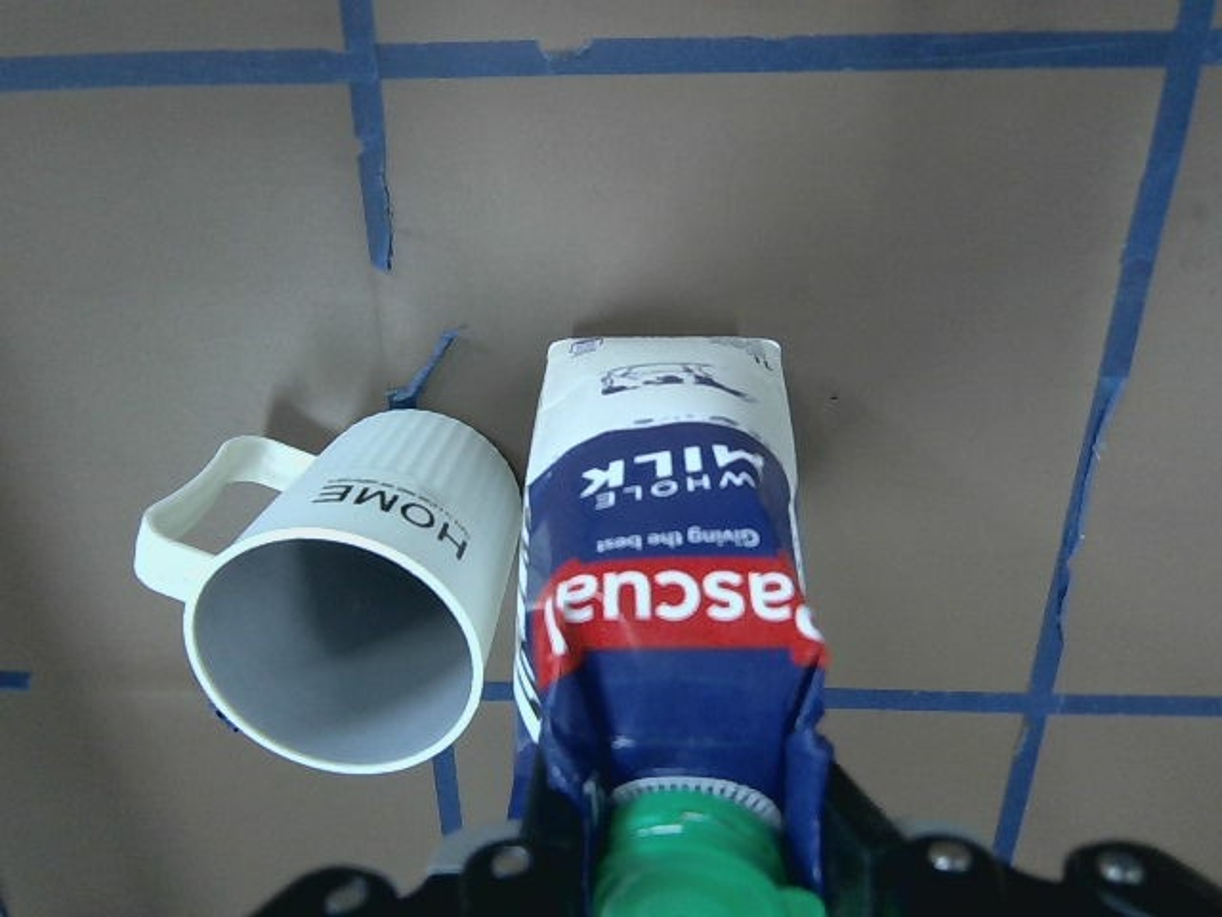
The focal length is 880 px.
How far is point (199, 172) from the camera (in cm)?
28.6
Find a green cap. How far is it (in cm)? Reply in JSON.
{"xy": [690, 854], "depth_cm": 12.5}
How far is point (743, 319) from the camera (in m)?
0.296
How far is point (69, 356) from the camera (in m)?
0.314
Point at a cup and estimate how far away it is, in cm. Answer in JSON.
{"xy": [337, 629], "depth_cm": 30.5}
